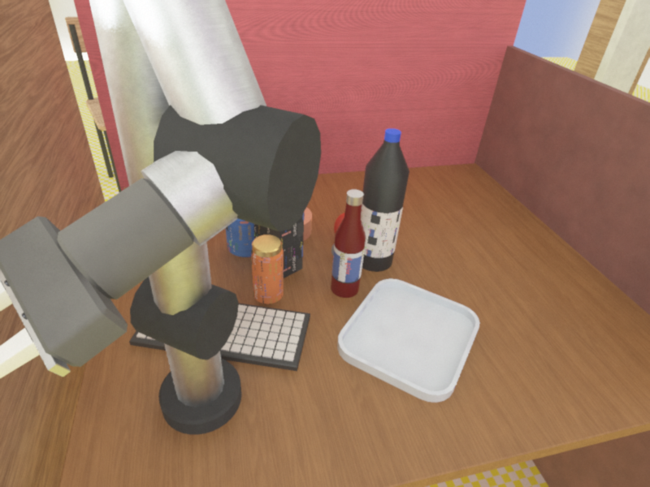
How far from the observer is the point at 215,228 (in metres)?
0.34

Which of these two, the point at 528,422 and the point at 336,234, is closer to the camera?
the point at 528,422

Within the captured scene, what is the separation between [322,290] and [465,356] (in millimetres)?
309

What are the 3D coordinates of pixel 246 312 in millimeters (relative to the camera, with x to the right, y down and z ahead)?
(-150, 133, 839)

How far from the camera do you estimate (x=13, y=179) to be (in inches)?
26.99

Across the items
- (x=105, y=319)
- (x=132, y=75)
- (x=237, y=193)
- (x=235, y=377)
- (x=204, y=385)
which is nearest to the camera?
(x=105, y=319)

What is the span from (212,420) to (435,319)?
18.04 inches

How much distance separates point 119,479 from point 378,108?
1074 mm

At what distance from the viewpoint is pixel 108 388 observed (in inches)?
27.91

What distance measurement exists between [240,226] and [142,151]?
0.53 metres

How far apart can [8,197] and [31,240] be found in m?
0.44

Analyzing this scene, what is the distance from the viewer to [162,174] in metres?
0.32

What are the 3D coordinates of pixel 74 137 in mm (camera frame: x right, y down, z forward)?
(-581, -246, 1018)

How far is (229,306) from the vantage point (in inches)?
22.98

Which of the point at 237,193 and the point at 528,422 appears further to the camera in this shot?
the point at 528,422

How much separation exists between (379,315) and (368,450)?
27.8cm

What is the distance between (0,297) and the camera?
310 mm

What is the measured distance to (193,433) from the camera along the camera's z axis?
2.124 ft

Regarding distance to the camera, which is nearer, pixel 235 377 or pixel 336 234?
pixel 235 377

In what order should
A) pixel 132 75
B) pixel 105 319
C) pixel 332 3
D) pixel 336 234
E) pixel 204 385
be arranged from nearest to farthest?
1. pixel 105 319
2. pixel 132 75
3. pixel 204 385
4. pixel 336 234
5. pixel 332 3

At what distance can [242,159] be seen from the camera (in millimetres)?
312

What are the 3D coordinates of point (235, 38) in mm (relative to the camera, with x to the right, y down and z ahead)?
(-68, -156, 333)

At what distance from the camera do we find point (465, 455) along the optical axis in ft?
2.14
